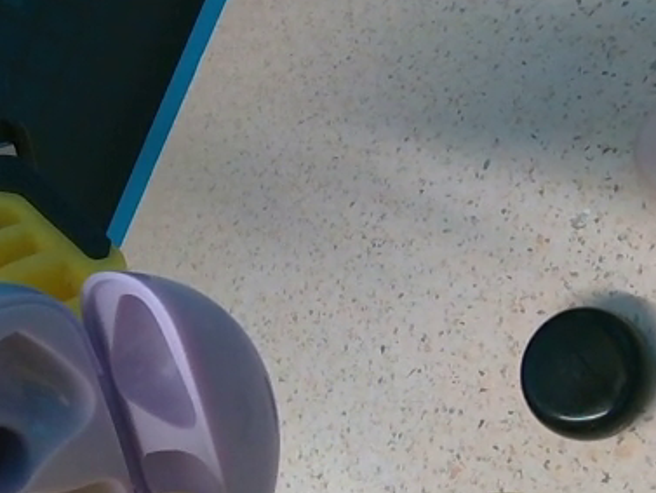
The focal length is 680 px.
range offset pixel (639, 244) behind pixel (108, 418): 6.7 inches.
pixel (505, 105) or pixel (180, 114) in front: Pixel (505, 105).
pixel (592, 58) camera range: 12.1 inches.
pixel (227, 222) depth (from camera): 20.1 inches.
